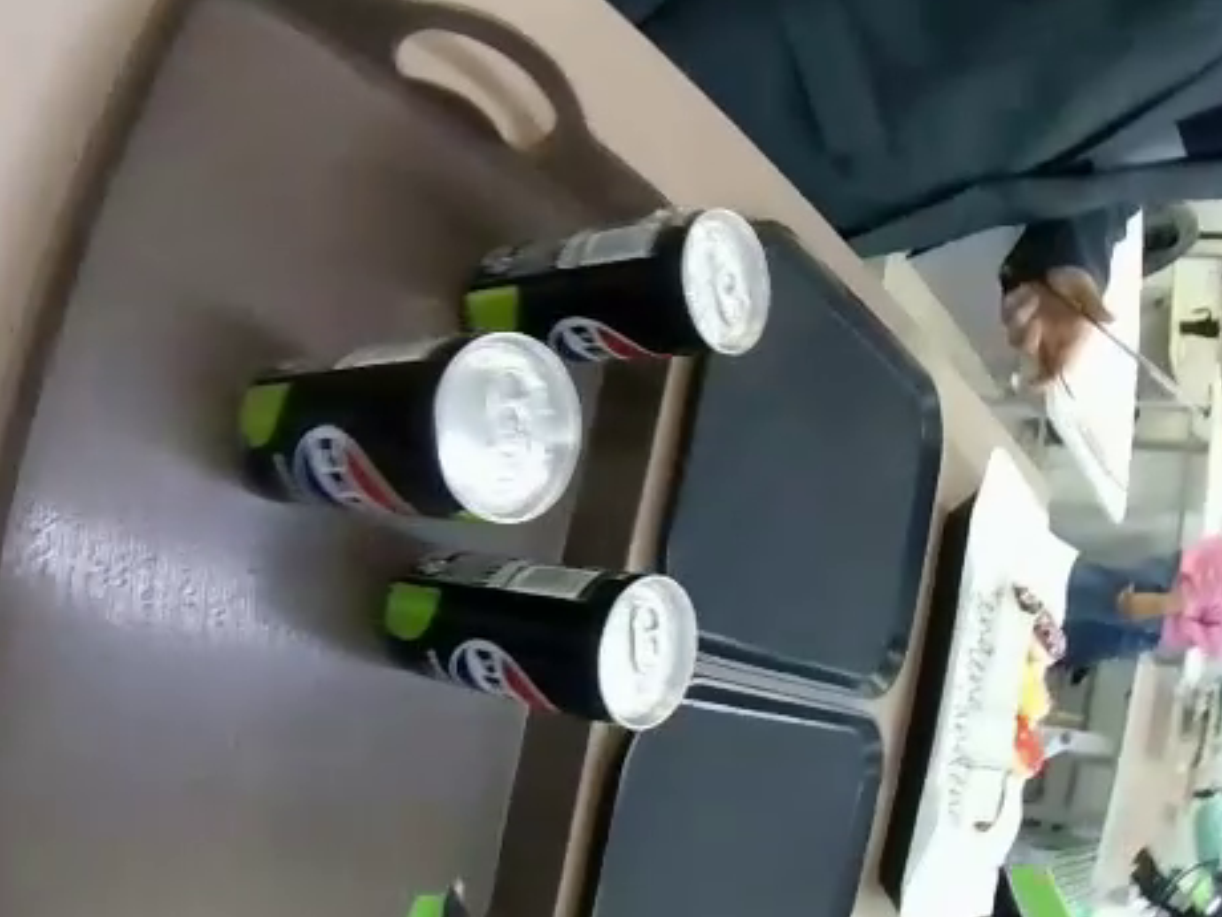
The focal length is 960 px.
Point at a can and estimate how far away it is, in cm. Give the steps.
Position in the image: (540, 636)
Edges: (533, 707), (546, 567)
Apparent span = sqrt((546 - 533)^2 + (707 - 567)^2) = 141 px
Real span ≈ 4.8 cm
Depth = focal length * real span / apparent span = 960 * 4.8 / 141 = 32.7 cm
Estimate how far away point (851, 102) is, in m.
0.592
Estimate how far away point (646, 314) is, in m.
0.326
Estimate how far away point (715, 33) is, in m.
0.576
